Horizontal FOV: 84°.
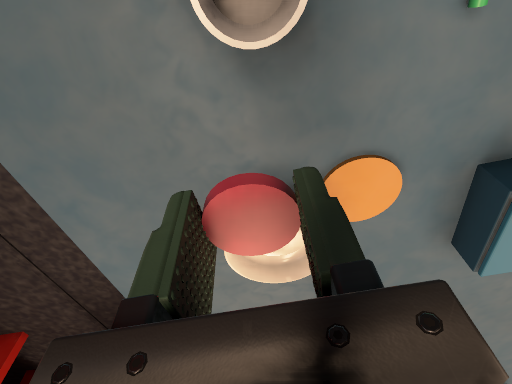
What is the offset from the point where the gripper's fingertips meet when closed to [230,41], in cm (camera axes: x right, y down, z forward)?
(-1.3, -9.9, 3.8)

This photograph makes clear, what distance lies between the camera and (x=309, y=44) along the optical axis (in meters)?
0.22

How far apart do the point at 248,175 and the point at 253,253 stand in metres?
0.04

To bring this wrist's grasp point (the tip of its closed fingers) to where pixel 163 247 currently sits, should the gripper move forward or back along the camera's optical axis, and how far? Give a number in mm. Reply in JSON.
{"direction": "back", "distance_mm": 35}

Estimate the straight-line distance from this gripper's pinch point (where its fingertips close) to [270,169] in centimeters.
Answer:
16.7

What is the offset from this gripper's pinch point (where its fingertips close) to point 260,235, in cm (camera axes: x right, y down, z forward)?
(0.4, 1.1, -0.1)

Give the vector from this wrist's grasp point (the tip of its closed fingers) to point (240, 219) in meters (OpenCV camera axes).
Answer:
(-0.004, 0.003, -0.008)

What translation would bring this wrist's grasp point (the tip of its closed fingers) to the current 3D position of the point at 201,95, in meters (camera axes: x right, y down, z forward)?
(-0.045, -0.092, 0.112)

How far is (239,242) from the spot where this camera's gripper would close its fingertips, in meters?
0.02

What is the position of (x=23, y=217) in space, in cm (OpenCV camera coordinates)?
(-111.0, 12.2, 134.5)

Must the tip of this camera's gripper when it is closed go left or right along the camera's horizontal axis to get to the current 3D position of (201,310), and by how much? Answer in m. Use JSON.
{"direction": "left", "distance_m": 0.018}

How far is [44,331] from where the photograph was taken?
79.64 inches

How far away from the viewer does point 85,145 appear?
10.55 inches

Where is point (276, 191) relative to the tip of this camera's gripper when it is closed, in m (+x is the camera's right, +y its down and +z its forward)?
(0.011, -0.009, -0.017)

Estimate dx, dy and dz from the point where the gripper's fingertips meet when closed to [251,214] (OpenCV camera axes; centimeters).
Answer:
(0.0, 0.1, -0.9)

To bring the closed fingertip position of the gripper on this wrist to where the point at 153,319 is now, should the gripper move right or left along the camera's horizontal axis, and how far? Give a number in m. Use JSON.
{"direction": "left", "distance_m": 0.026}

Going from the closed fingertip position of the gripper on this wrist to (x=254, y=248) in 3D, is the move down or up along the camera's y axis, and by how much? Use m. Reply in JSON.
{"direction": "down", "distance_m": 0.018}

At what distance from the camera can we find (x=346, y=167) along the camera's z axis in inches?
11.40

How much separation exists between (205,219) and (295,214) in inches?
1.54

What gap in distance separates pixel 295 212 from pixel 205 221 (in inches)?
1.55
